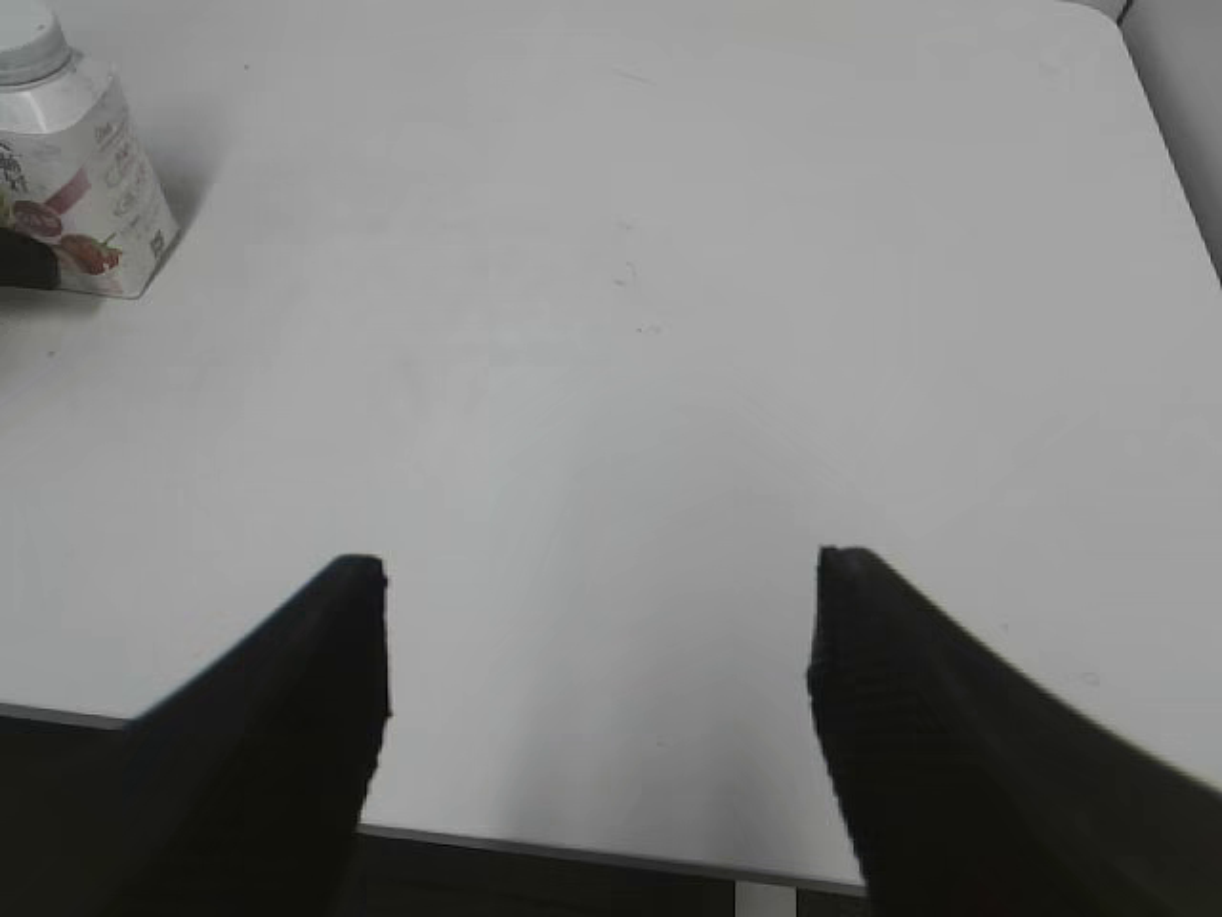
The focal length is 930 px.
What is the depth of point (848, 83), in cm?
58.4
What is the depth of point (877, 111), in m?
0.569
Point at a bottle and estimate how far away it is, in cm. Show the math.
Pixel: (79, 165)
Opposite edges: (88, 56), (88, 293)
Size in pixels = 293 − 56 = 237 px
True size ≈ 10.6 cm
Distance = focal length × true size ÷ size in pixels = 930 × 10.6 ÷ 237 = 41.6 cm
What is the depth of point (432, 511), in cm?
38.4
